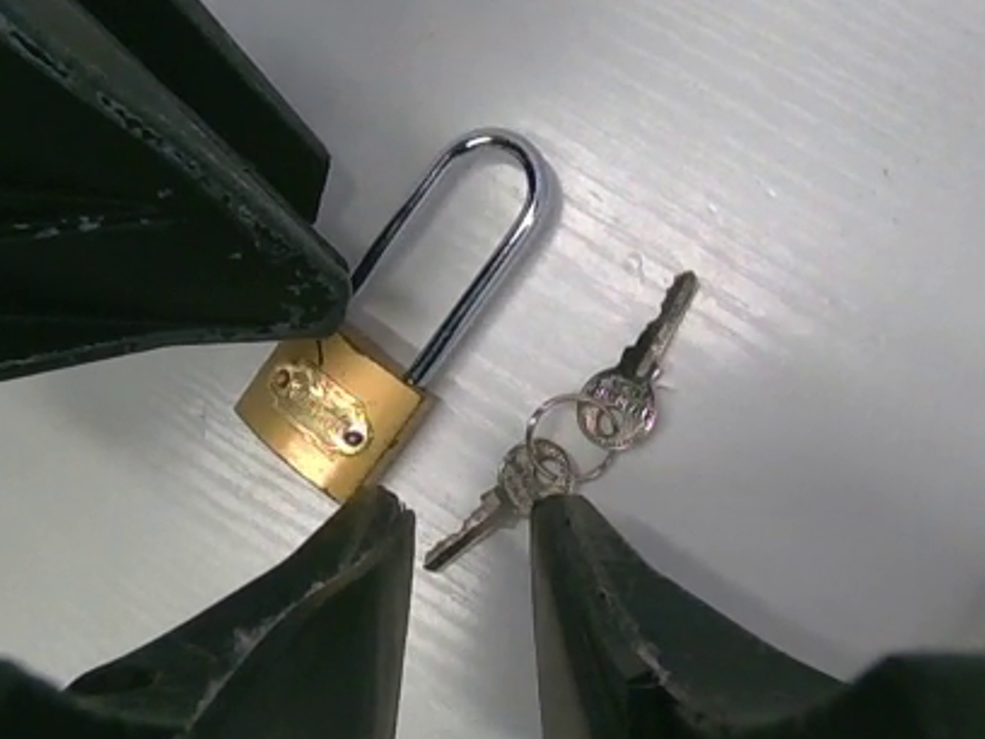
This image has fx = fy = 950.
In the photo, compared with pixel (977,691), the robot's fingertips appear higher.
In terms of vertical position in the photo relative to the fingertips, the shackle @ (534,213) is further up.
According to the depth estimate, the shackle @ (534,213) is 7.0 in from the camera.
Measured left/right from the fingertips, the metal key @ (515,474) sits 0.3 in to the right.
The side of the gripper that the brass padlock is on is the left.
